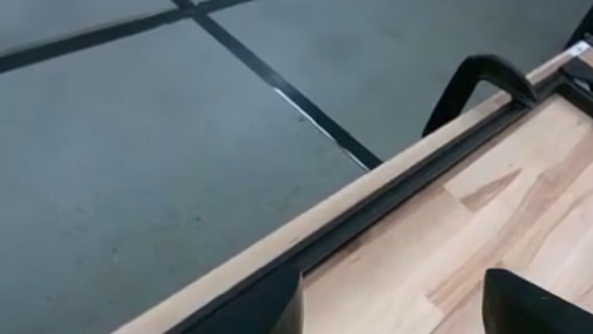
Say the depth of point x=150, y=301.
127.8 cm
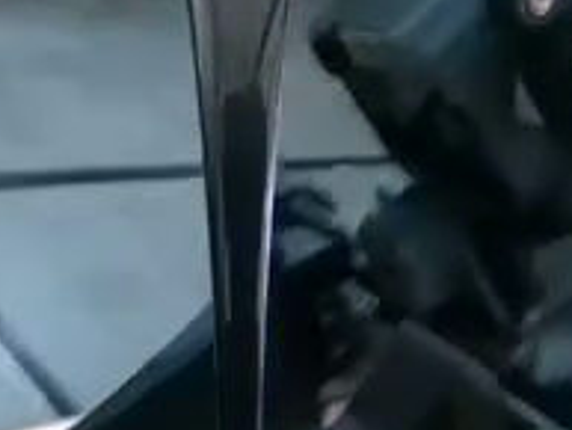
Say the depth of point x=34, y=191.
242.8 cm
